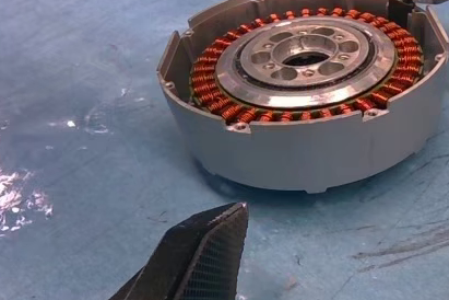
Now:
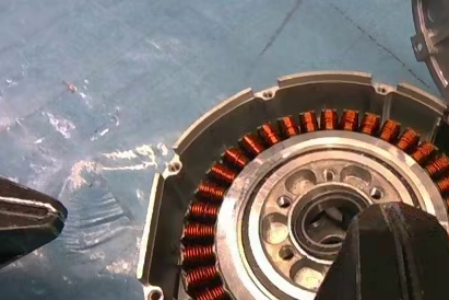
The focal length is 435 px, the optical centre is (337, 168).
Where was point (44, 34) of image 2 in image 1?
[97, 22]
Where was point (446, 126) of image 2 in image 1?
[392, 1]
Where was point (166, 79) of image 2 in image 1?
hidden
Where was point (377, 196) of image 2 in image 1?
[339, 38]
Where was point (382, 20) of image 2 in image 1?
out of view
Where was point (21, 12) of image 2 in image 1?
[81, 13]
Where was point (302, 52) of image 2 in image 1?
hidden
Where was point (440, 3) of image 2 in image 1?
out of view
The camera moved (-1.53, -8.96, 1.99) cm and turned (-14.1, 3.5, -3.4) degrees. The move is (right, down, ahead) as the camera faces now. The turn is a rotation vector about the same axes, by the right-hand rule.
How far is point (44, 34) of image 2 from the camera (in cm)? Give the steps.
In image 1: (97, 22)
Lens distortion: too large to triangulate
Depth by eye ≈ 19.0 cm
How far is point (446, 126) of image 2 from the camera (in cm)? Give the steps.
In image 1: (392, 1)
Lens distortion: small
Corrected for the turn = (392, 1) rotated by (14.1, -3.5, 3.4) degrees = (385, -132)
Parallax in y = -132 - 126 = -258 px
Pixels from centre = -132 - 168 = -300 px
Depth = (focal length × move down - pixels from centre × move ahead) / parallax = (435 × (-8.96) - (-300) × 1.99) / (-258) = (-3897.6 - (-597)) / (-258) = -3300.6 / (-258) = 12.8 cm
